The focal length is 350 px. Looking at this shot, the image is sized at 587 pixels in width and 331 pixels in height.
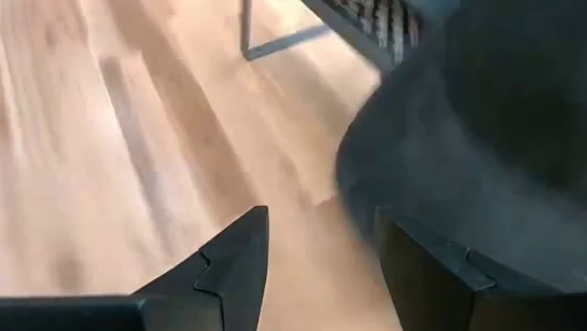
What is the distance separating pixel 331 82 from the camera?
0.398m

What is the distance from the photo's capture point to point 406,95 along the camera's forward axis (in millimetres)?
217

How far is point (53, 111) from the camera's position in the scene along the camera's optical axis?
32.5 centimetres

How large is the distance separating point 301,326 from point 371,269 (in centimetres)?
7.3

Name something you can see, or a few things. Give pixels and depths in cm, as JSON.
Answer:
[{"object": "stand", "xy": [246, 18], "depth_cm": 44.0}, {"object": "dark hat", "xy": [503, 126], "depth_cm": 18.8}]

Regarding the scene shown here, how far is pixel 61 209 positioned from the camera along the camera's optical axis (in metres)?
0.276

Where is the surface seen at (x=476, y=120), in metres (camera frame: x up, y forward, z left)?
(0.026, 0.197, -0.105)

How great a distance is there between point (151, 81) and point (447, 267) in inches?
14.23

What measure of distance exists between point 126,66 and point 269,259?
0.846 feet

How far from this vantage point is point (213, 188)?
30.4 centimetres

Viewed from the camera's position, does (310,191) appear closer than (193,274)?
No

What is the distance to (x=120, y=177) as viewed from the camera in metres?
0.298

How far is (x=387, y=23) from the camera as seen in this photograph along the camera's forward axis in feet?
0.772

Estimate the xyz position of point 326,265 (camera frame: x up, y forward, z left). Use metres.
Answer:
(-0.080, 0.280, -0.027)

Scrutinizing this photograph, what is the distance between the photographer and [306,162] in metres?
0.333

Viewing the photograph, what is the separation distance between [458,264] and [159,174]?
28.0 cm

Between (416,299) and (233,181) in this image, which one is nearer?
(416,299)

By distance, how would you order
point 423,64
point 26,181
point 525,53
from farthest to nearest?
point 26,181 > point 423,64 > point 525,53
